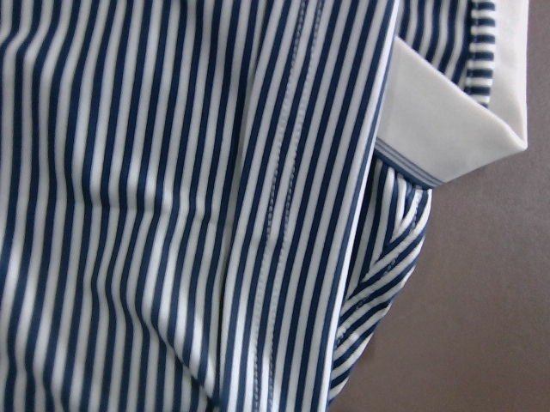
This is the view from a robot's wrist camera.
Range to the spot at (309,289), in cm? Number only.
15.2
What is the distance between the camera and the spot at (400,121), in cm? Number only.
15.4
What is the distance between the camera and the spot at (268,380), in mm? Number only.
158
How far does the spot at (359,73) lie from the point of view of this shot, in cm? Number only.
14.3
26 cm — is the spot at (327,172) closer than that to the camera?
Yes
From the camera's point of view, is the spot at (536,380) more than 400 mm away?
No
